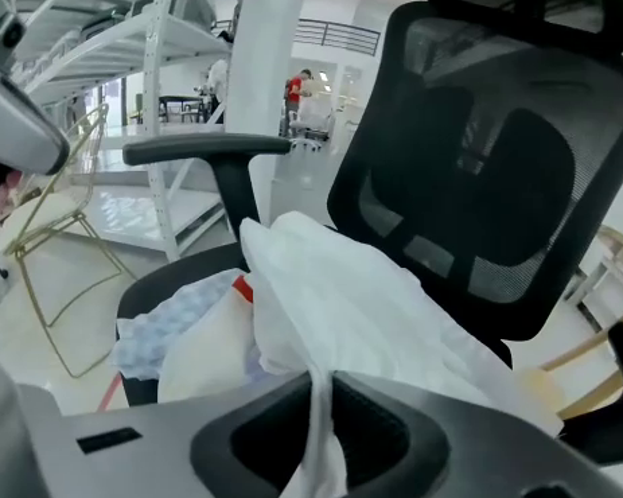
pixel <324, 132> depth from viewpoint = 3370 mm
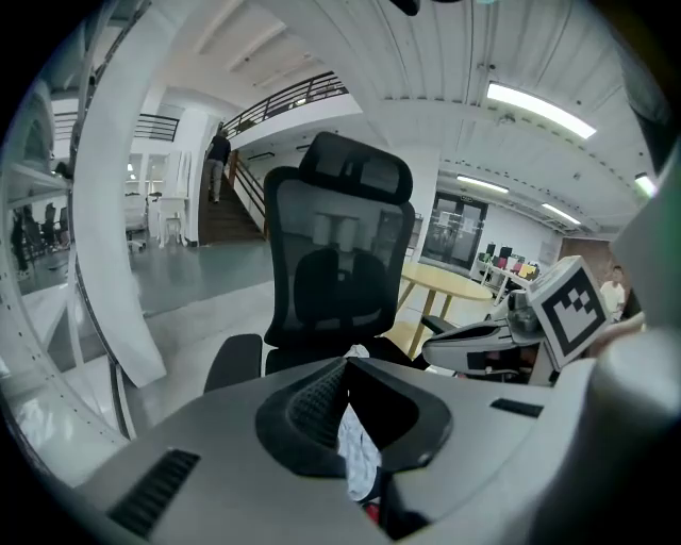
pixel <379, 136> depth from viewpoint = 2542 mm
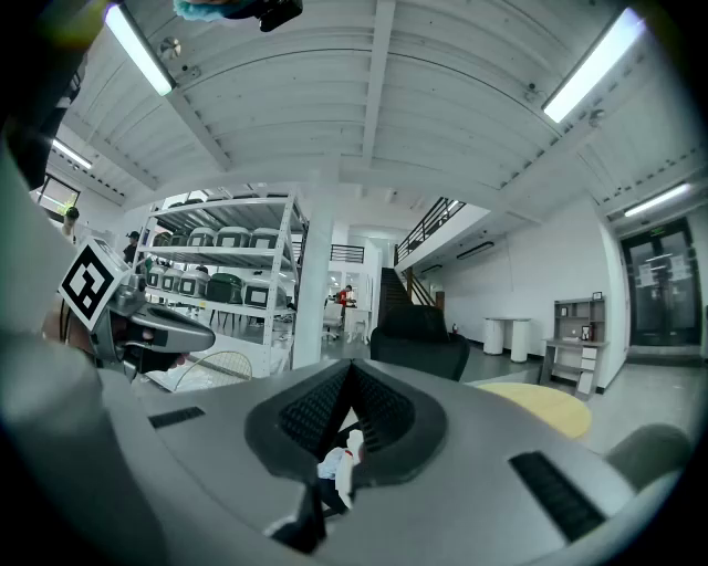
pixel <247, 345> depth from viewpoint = 1358 mm
